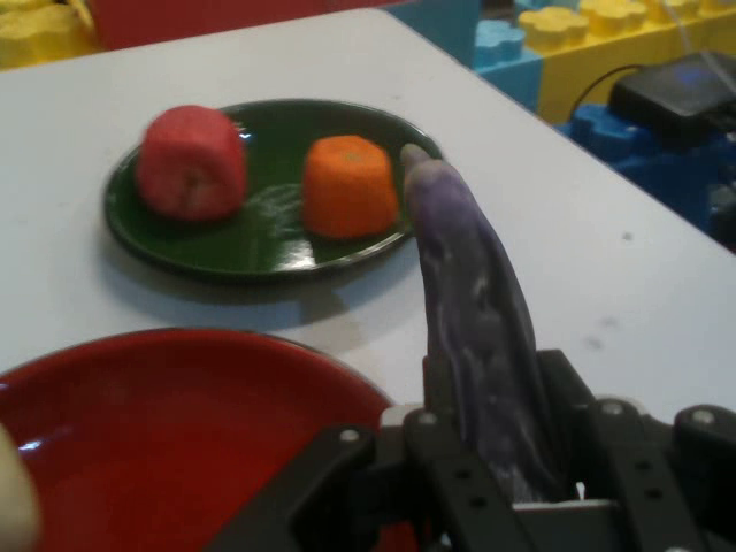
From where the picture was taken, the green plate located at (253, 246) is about 44.4 cm away.
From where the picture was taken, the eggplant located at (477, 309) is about 19.3 cm away.
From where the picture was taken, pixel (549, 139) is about 55.0 cm away.
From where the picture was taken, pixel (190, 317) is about 39.4 cm away.
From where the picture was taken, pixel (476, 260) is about 19.9 cm away.
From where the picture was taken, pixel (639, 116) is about 100.4 cm away.
